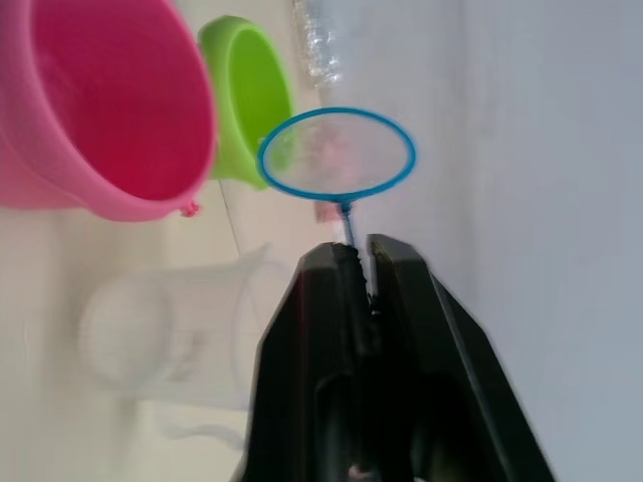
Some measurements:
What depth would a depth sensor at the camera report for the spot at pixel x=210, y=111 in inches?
It's roughly 8.6 inches from the lens.
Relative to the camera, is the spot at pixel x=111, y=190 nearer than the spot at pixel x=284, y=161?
Yes
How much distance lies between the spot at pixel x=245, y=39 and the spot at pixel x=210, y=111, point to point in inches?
Estimated: 3.8 inches.
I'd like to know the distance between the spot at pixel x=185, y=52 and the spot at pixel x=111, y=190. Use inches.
Just about 3.8 inches.
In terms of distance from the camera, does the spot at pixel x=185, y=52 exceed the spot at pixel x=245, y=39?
No
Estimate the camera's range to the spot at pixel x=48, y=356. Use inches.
It's 9.1 inches away.
